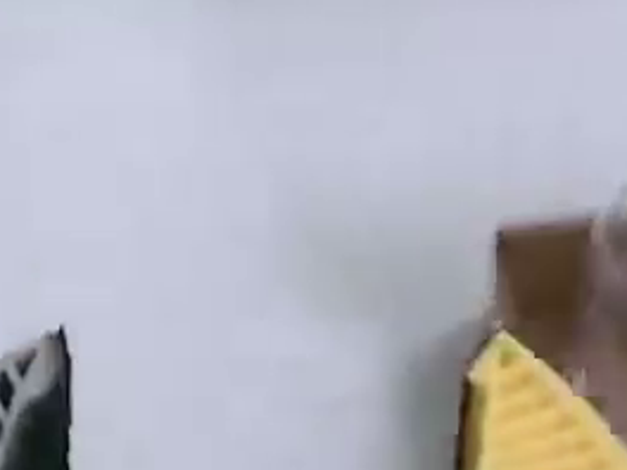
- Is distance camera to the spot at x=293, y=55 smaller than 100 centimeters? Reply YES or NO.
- YES.
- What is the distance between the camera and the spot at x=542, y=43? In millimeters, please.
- Maybe 410 millimeters.
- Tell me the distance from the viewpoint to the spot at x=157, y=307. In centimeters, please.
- That's 35.8 centimeters.
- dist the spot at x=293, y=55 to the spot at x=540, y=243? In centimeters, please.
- That's roughly 14.3 centimeters.
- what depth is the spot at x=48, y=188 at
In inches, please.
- Depth: 15.3 inches.
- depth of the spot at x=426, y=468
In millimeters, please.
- It's 324 millimeters away.
